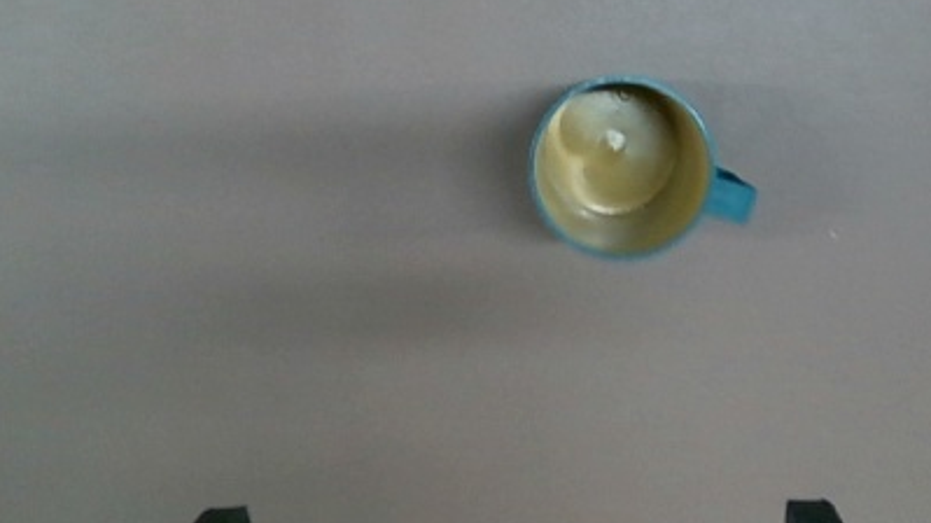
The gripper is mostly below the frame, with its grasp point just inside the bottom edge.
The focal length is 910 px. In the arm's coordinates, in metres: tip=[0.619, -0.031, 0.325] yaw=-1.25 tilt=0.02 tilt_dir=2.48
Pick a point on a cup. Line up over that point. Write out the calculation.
Cup: at (624, 169)
Going straight down, the gripper lands at: (563, 228)
Offset right in the picture ≈ 0.033 m
Offset up in the picture ≈ 0.028 m
Picture right, in the arm's axes = (cos(yaw), sin(yaw)) = (cos(-1.25), sin(-1.25)) = (0.315, -0.949)
Picture up, in the arm's axes = (-sin(yaw), cos(yaw)) = (0.949, 0.315)
Move = offset right · picture right + offset up · picture up = 0.033 · (0.315, -0.949) + 0.028 · (0.949, 0.315) = (0.037, -0.022) m
Target = tip + move = (0.619, -0.031) + (0.037, -0.022) = (0.656, -0.053) m
Distance to move = √(0.037² + (-0.022)²) = 0.043 m
Lined up before moving (within 0.02 m)? 0.043 ≥ 0.02, so no
